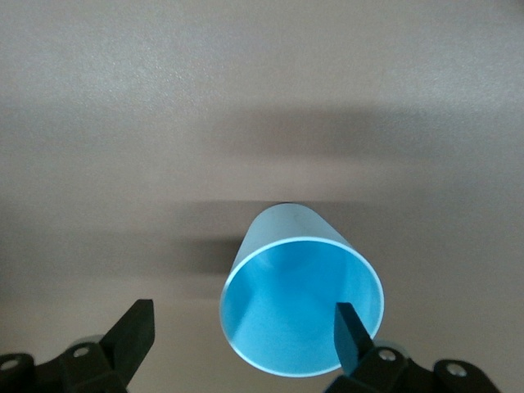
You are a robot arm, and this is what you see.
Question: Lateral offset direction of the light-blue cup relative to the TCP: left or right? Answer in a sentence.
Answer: With the gripper as reference, the light-blue cup sits to the right.

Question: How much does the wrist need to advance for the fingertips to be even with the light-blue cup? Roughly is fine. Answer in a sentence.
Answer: In the gripper's forward direction, the gap from the tips to the light-blue cup measures 7 cm.

